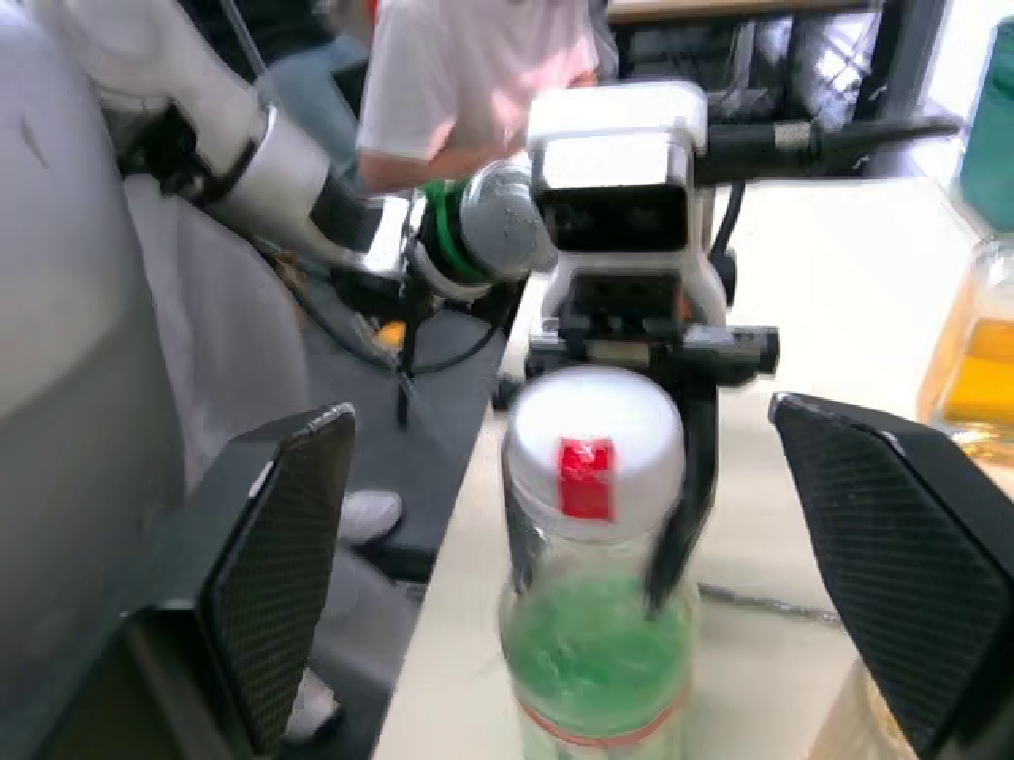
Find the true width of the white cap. It's about 0.037 m across.
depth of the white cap It's roughly 0.128 m from the lens.
